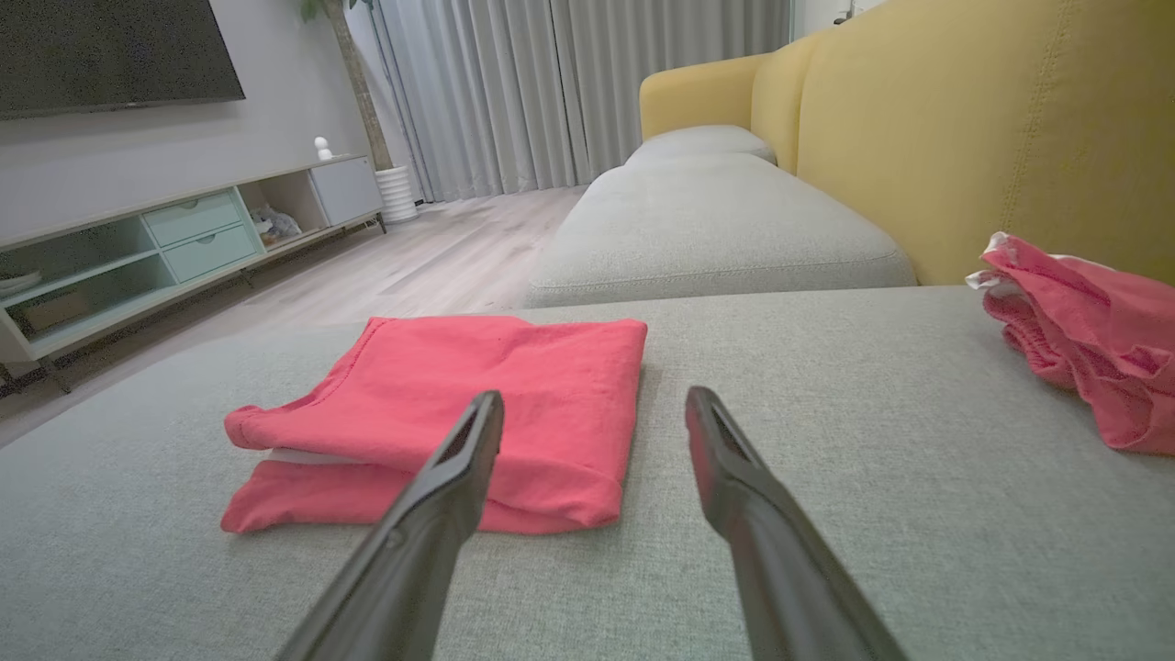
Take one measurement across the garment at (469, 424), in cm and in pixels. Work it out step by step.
Actual size ≈ 21.5 cm
Edges: (225, 423), (633, 426)
Apparent size = √((633 − 225)² + (426 − 423)²) = 408 px
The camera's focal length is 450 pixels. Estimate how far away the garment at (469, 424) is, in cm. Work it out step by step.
Depth = focal length × actual size ÷ apparent size = 450 × 21.5 ÷ 408 = 23.7 cm
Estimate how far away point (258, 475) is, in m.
0.244
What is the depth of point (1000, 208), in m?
0.468
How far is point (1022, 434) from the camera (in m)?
0.213
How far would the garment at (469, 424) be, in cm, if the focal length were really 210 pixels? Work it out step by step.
Depth = focal length × actual size ÷ apparent size = 210 × 21.5 ÷ 408 = 11.1 cm
